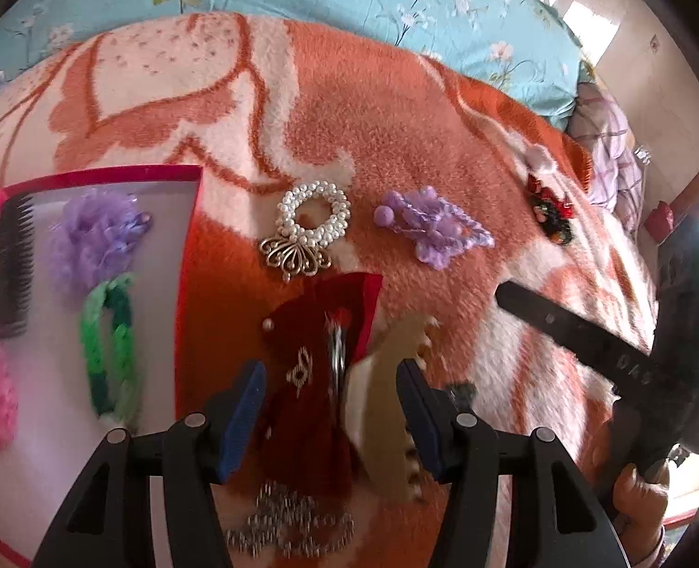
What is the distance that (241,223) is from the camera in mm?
199

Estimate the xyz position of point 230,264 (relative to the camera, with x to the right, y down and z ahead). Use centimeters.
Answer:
(-8.0, -1.4, 18.0)

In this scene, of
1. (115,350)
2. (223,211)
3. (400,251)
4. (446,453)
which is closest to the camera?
(446,453)

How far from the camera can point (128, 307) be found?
121mm

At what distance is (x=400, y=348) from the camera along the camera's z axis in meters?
0.159

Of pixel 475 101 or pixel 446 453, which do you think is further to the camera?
pixel 475 101

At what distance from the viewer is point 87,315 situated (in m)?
0.103

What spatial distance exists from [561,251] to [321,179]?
0.302 meters

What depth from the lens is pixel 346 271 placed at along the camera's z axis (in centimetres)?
20.3

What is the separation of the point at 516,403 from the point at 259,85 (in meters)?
0.386

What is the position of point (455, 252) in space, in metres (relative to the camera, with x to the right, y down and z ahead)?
(0.083, -0.025, 0.211)

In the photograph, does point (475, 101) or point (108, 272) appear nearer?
point (108, 272)

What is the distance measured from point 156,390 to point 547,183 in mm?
527

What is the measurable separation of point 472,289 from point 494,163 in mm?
200

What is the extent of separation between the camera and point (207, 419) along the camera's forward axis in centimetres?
7.1

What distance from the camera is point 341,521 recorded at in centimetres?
12.5

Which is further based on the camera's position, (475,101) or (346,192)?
(475,101)

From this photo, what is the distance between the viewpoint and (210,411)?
7.7cm

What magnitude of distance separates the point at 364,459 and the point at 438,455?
0.075 m

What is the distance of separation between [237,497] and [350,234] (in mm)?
198

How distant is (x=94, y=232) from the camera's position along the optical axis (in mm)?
114

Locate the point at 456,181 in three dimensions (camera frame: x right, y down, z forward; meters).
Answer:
(0.113, -0.106, 0.269)

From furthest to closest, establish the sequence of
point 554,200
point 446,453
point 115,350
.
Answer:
point 554,200 > point 115,350 > point 446,453
